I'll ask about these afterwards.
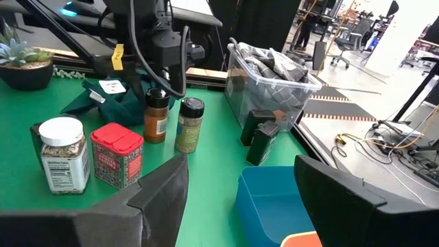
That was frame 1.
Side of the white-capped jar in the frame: left.
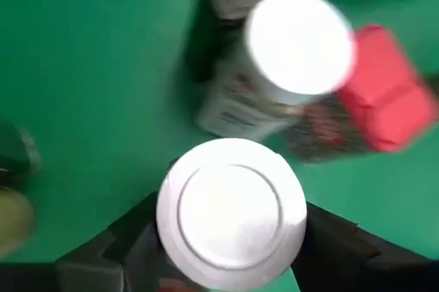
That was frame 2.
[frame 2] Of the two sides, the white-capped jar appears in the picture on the right.
